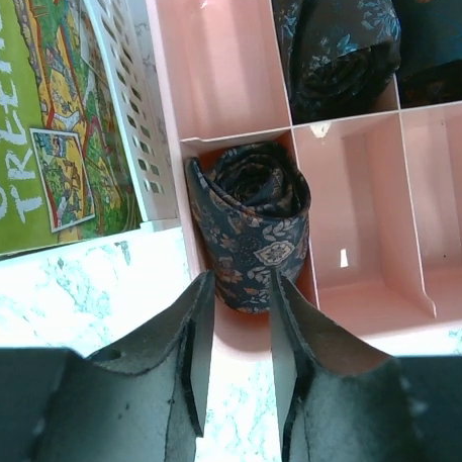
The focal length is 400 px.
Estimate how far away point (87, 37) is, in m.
0.198
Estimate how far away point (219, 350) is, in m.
0.204
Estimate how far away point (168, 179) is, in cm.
28.1
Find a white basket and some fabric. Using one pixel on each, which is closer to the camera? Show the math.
White basket: at (108, 9), depth ≈ 21.7 cm
Fabric: at (261, 216), depth ≈ 17.2 cm
Compare the depths: 17.2 < 21.7
Answer: fabric
